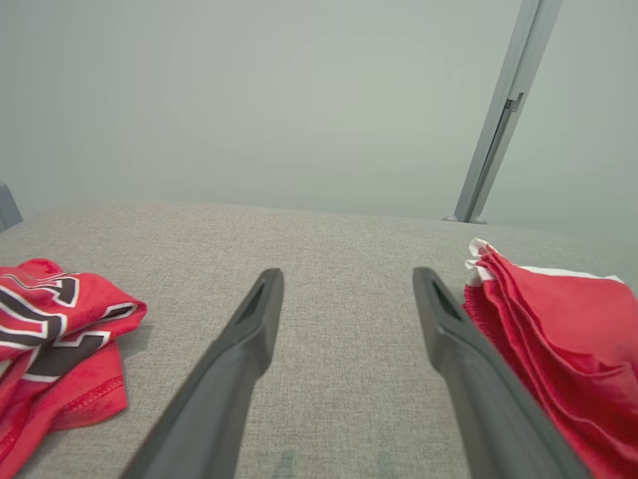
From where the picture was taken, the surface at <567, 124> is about five hundred ninety-nine millimetres away.
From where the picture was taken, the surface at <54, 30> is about five hundred sixty-two millimetres away.
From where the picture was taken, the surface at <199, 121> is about six hundred thirty millimetres away.
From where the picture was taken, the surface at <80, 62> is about five hundred eighty-six millimetres away.
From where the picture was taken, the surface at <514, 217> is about seven hundred twelve millimetres away.
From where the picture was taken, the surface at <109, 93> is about six hundred eleven millimetres away.
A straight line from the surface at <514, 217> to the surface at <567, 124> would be two hundred sixteen millimetres long.
